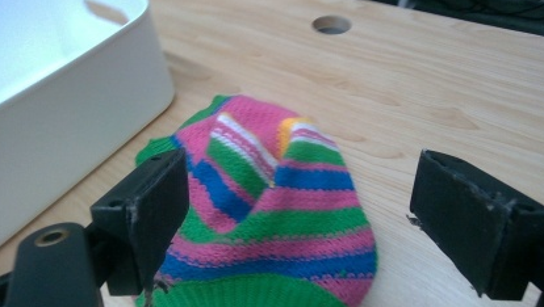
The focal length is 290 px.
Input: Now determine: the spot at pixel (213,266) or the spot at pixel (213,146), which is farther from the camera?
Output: spot at pixel (213,146)
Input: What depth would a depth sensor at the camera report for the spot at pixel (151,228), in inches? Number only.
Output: 3
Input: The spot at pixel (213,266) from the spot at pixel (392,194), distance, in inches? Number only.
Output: 5
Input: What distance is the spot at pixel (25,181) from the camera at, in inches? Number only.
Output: 8
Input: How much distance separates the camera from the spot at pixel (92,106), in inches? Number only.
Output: 8
